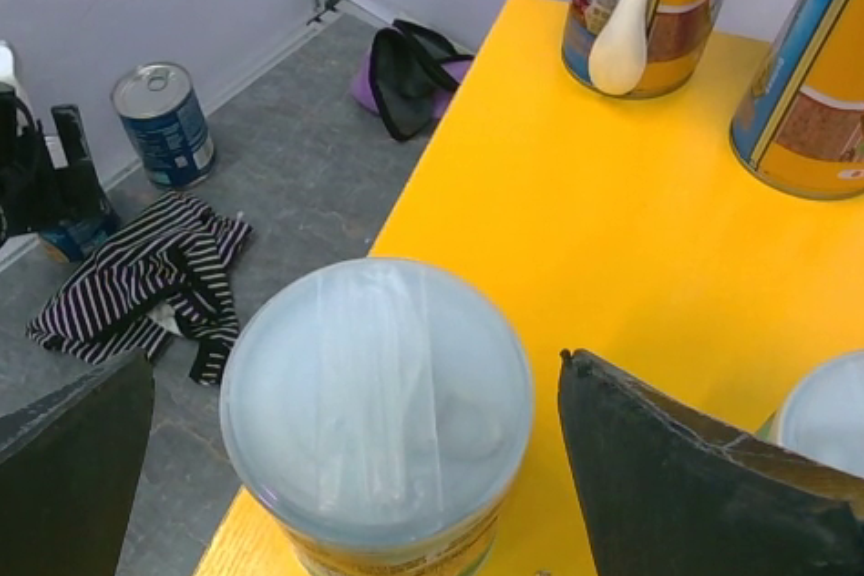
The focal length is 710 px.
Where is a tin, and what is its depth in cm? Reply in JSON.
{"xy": [155, 102], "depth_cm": 72.1}
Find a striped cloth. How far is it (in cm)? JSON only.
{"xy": [152, 281], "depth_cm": 67.9}
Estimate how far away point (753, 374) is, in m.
0.254
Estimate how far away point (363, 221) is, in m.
0.750
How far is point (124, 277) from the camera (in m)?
0.684
